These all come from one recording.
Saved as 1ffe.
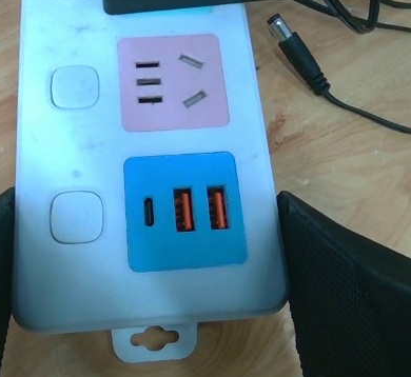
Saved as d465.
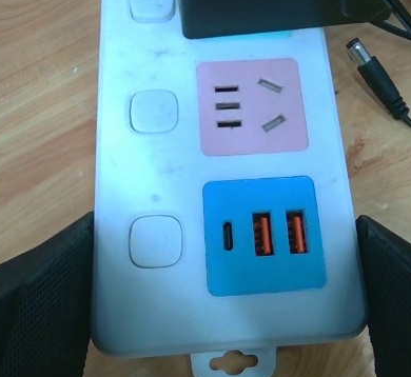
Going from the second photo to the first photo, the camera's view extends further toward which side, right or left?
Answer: right
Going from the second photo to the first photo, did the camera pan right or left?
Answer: right
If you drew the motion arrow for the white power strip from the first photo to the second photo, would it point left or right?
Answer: right
